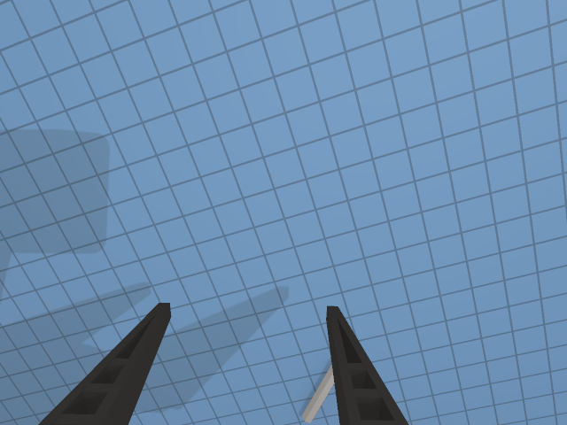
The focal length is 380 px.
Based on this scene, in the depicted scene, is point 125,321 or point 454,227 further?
point 125,321

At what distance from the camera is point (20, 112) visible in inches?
4.90

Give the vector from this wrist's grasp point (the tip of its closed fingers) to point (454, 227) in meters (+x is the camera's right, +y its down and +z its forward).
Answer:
(0.068, -0.024, 0.016)

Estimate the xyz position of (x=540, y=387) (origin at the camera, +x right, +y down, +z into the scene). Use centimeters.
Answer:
(10.1, 6.8, 15.0)

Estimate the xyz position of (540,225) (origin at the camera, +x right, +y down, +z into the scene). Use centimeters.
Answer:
(8.6, 0.4, 12.8)

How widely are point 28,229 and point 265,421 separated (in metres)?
0.121

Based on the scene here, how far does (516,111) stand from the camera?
0.116 meters

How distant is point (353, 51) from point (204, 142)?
54mm

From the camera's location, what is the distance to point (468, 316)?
14.1cm

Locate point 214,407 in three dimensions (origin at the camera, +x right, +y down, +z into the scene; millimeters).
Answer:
(-29, 83, 162)

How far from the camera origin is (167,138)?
0.125 m

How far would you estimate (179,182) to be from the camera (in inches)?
5.10

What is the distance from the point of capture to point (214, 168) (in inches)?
5.01

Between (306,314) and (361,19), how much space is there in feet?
0.332

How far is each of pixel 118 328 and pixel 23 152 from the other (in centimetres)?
7.3

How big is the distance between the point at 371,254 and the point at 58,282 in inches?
4.63

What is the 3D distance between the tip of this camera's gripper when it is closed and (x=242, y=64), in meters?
0.074

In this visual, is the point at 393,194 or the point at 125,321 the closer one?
the point at 393,194

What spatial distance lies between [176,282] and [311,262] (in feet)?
0.167

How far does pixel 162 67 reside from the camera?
0.117 metres

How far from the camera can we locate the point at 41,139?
12.7 cm

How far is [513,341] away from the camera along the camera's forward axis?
0.471 ft

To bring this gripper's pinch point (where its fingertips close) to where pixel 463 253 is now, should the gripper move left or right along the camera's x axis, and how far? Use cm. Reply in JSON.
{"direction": "right", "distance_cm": 7.3}
